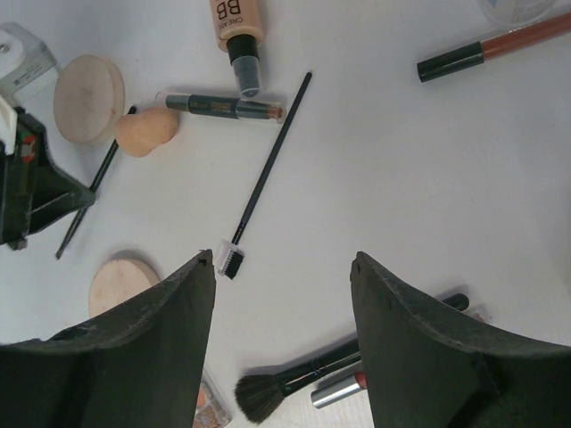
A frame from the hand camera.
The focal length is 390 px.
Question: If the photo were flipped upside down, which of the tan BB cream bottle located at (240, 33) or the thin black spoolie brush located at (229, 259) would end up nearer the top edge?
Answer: The thin black spoolie brush

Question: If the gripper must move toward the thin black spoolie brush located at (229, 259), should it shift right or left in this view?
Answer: Left

